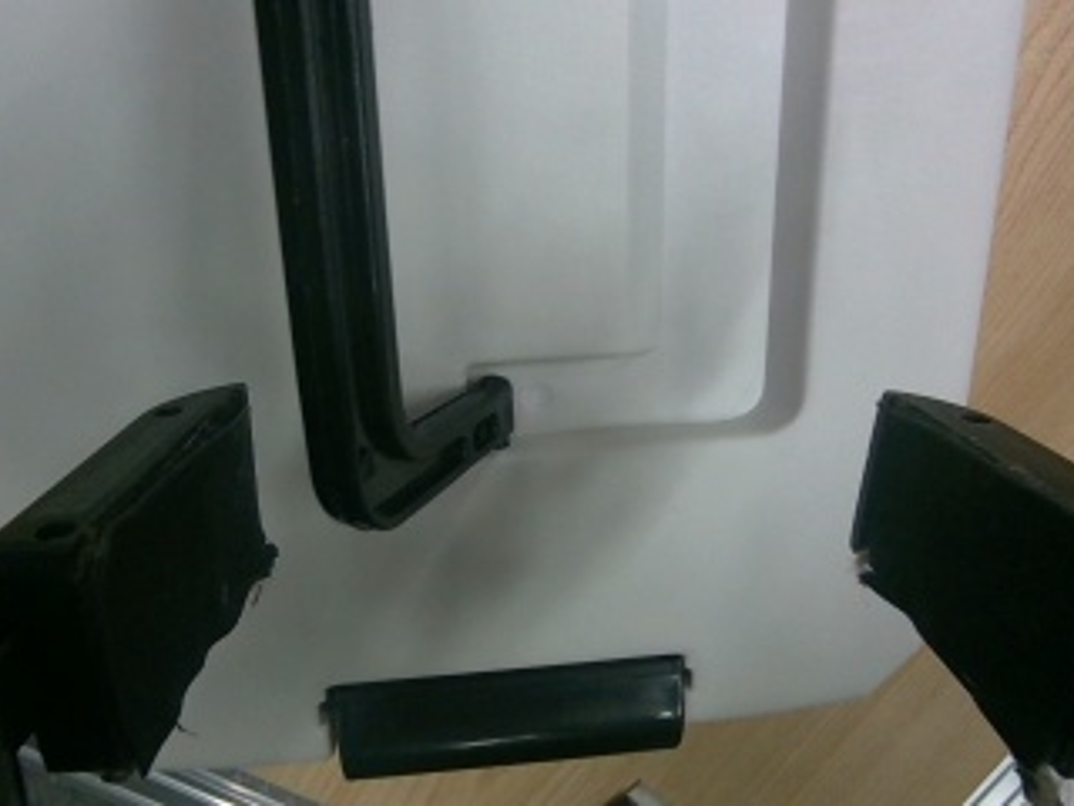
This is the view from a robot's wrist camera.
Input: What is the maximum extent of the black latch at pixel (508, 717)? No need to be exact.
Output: 0.07 m
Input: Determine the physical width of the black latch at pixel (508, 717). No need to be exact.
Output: 0.02 m
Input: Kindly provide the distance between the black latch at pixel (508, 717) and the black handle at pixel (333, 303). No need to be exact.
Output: 0.10 m
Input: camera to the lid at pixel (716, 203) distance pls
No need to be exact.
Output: 0.13 m
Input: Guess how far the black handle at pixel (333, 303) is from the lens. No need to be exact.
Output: 0.08 m
